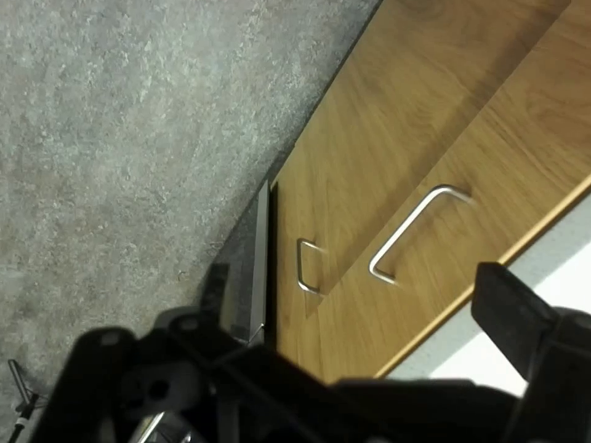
1. Please compute the straight-line distance between the point at [61, 306] and the point at [511, 352]. [inches] Digits only.
61
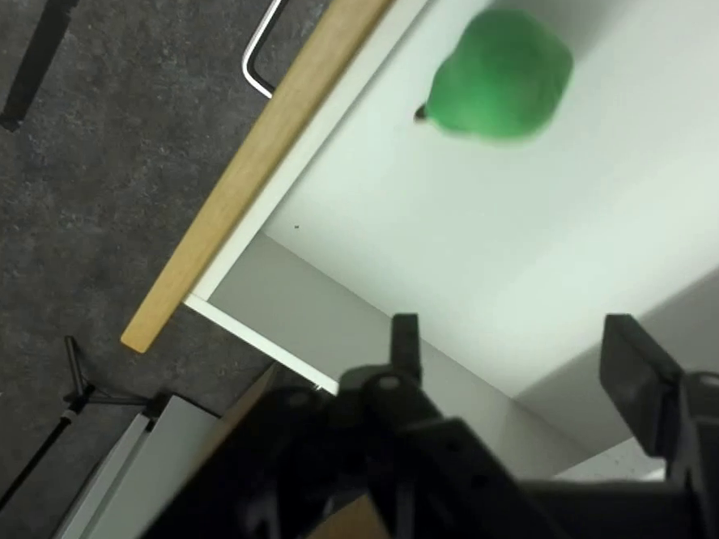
2. Please compute the straight-line distance between the point at [397, 54] and the point at [682, 451]. [inches] Digits only.
12
